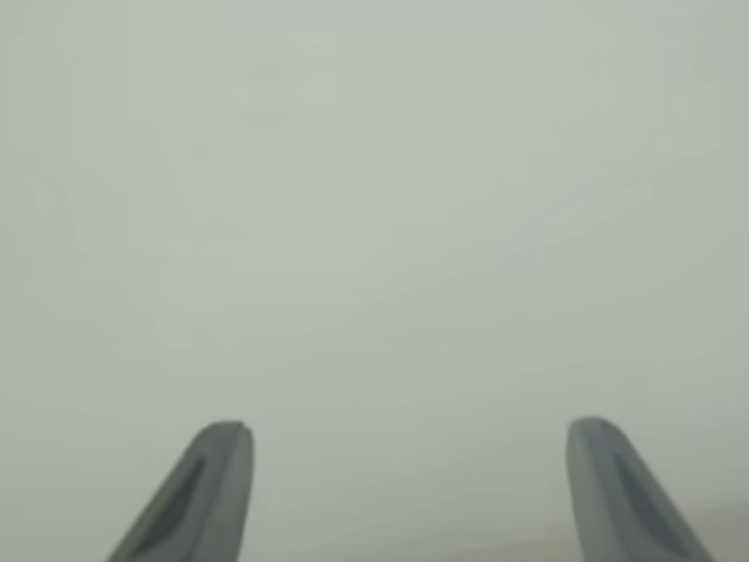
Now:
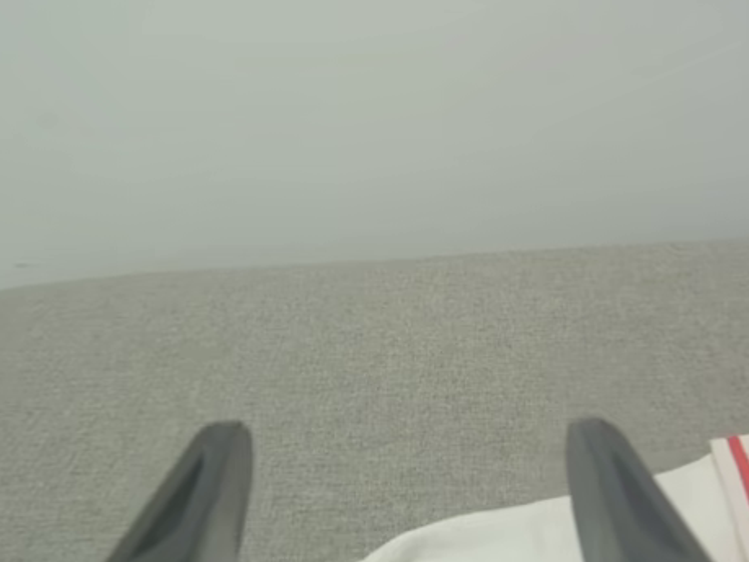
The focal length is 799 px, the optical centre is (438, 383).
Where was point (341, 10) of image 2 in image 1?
[164, 373]
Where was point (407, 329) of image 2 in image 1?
out of view
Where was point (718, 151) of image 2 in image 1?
[514, 457]
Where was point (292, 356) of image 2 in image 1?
out of view
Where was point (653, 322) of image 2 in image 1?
out of view
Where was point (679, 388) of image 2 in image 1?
out of view
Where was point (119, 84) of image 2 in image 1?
out of view
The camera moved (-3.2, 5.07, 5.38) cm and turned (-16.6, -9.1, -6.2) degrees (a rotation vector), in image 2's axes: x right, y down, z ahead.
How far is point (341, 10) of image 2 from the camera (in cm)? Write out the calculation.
In image 1: (164, 373)
Lens distortion: small
Without the rotation = (164, 373) rotated by (16.6, 9.1, 6.2) degrees = (305, 116)
Disparity in y = 116 - 10 = 106 px
Pixels from centre = 116 - 383 = -267 px
Depth = (focal length * move down - pixels from centre * move ahead) / disparity = (799 * 5.07 - (-267) * 5.38) / 106 = (4050.93 - (-1436.46)) / 106 = 5487.39 / 106 = 51.8 cm
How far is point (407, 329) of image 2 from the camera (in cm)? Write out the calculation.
In image 1: out of view, so can't triangulate
Estimated depth: about 35.5 cm
